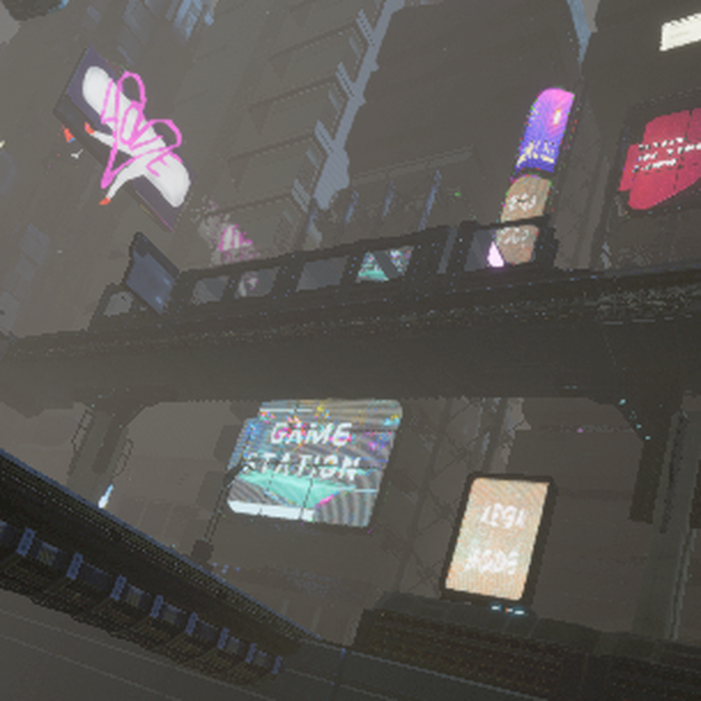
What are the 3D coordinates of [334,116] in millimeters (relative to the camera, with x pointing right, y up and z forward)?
(-2061, 18849, 67349)

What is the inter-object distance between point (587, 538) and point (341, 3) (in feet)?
192

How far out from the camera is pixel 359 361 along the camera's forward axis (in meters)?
29.3

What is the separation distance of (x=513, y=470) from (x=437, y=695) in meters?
16.1

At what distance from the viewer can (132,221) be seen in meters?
71.0

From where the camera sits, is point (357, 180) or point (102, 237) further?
point (102, 237)

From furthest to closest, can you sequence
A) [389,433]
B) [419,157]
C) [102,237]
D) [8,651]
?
[102,237], [419,157], [389,433], [8,651]

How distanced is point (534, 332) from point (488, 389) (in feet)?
13.9

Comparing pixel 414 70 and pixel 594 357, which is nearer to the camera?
pixel 594 357

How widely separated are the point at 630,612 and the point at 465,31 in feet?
128

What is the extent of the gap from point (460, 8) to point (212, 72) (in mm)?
32472

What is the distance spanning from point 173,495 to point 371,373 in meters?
23.6

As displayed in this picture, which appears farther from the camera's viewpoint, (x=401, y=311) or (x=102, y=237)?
(x=102, y=237)

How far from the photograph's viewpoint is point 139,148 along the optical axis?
208 feet

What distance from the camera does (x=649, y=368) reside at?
25.0 m

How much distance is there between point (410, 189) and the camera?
48.2 m

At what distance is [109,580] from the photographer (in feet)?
48.3

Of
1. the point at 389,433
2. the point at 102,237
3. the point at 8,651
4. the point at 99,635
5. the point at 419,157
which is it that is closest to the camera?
the point at 99,635

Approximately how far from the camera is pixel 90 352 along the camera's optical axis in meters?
35.9

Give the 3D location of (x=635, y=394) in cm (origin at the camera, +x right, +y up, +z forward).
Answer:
(845, -159, 2467)

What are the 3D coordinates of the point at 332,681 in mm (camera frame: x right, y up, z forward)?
(-451, -9124, 19295)

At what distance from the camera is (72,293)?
246 ft

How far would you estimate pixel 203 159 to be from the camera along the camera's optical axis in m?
70.3
